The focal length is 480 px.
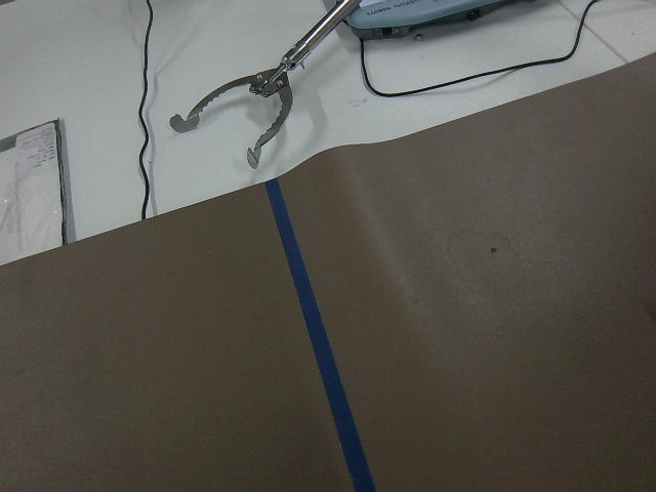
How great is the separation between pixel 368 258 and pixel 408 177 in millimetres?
73

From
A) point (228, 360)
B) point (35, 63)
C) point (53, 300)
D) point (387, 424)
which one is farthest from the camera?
point (35, 63)

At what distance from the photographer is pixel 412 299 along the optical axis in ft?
0.952

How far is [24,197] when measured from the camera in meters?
0.541

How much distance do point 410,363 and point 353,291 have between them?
57mm

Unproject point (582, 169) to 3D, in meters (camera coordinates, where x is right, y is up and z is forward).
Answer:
(0.173, 0.054, 0.325)

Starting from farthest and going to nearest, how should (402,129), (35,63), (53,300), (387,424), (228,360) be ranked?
(35,63) > (402,129) > (53,300) > (228,360) > (387,424)

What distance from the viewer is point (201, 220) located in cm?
35.0

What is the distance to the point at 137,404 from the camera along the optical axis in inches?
11.04

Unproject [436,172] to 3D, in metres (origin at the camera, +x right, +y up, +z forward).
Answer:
(0.077, 0.055, 0.342)

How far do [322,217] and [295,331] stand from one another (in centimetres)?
8.6

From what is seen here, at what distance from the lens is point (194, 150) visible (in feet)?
1.787

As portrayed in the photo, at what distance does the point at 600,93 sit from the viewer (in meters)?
0.360

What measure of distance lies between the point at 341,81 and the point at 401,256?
0.339m

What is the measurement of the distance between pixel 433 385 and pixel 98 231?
39.3cm

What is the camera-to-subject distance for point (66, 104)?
0.628 m

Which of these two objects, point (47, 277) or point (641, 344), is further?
point (47, 277)

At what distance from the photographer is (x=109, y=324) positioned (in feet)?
1.028

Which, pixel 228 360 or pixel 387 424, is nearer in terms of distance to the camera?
pixel 387 424

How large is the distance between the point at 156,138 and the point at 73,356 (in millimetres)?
331

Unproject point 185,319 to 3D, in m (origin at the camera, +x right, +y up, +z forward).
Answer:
(-0.092, -0.045, 0.307)

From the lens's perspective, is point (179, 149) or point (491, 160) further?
point (179, 149)

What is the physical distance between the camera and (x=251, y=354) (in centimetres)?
28.7
